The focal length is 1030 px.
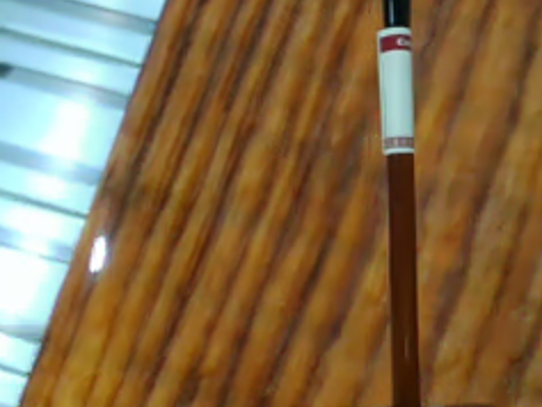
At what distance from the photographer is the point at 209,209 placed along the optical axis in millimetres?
514

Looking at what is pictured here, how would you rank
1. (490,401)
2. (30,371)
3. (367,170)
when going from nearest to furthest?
(490,401) < (367,170) < (30,371)

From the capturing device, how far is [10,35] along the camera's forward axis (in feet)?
1.83

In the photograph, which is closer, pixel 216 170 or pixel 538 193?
pixel 538 193

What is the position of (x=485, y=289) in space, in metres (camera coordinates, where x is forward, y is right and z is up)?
(0.472, 0.099, -0.040)

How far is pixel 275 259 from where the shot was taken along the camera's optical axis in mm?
502

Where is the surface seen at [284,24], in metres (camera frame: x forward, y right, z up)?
(0.516, 0.007, 0.090)

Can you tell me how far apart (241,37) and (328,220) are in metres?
0.10

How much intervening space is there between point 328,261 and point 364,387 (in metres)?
0.06

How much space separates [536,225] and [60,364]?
240 mm

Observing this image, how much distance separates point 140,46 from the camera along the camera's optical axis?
1.761ft

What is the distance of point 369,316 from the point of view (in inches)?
19.11

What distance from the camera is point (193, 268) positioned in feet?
1.68

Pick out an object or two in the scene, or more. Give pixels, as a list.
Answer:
- brush [403, 170]

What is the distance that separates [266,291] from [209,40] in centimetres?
13.0

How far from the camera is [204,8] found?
0.53 m

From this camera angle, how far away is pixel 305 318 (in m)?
0.49
